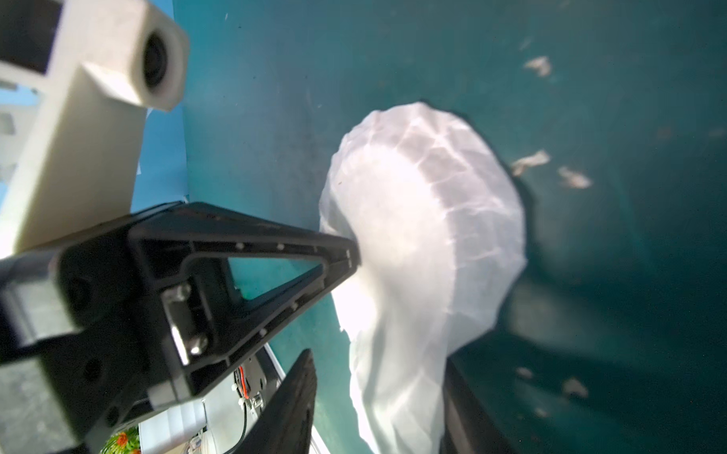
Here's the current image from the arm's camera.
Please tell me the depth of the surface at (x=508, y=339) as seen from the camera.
Roughly 8.2 centimetres from the viewpoint.

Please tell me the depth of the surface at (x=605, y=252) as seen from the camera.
Roughly 6.2 centimetres from the viewpoint.

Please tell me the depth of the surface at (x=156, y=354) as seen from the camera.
Roughly 9.3 centimetres from the viewpoint.

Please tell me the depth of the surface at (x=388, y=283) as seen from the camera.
Roughly 10.6 centimetres from the viewpoint.

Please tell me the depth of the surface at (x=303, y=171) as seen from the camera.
Roughly 15.6 centimetres from the viewpoint.

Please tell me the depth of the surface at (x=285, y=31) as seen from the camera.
Roughly 15.0 centimetres from the viewpoint.

